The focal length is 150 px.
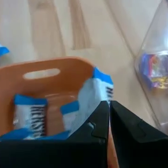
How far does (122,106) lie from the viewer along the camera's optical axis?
0.299 ft

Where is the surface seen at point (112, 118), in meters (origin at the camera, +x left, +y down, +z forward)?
(-0.017, 0.021, 0.091)

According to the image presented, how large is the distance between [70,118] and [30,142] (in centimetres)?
13.0

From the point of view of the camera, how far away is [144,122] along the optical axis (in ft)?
0.233

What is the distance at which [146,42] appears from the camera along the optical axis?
0.803 feet

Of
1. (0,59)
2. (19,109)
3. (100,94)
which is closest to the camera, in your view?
(100,94)

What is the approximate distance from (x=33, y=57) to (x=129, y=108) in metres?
0.146

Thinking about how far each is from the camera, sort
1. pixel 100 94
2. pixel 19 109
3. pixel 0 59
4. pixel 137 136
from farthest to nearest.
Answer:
pixel 0 59 > pixel 19 109 > pixel 100 94 > pixel 137 136

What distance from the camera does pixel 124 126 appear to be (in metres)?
0.070

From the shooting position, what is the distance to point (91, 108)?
0.129 m

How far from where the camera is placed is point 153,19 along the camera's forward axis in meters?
0.273

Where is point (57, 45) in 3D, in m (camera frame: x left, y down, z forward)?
(0.038, -0.055, 0.224)

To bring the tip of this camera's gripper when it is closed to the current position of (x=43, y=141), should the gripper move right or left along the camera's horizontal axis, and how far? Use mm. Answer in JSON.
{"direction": "left", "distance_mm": 30}

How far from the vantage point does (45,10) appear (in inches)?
10.07

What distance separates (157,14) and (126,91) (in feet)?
0.616

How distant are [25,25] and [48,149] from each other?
240mm

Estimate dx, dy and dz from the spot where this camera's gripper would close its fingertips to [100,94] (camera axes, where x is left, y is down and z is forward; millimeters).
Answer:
(6, -9, 21)

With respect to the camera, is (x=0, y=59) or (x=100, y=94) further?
(x=0, y=59)

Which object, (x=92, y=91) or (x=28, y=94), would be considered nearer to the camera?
(x=92, y=91)

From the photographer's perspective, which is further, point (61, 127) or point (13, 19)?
point (13, 19)

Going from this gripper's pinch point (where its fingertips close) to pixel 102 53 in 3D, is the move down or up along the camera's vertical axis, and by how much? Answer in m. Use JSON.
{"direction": "up", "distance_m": 0.063}

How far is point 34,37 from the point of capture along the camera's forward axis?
8.96 inches

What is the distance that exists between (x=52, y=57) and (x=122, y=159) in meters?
0.171

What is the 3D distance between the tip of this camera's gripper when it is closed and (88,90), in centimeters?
3.3

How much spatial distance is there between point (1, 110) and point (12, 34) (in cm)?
12.6

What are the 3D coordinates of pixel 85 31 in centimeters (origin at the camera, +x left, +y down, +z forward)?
(-0.3, -8.3, 24.2)

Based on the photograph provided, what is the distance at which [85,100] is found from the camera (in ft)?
0.447
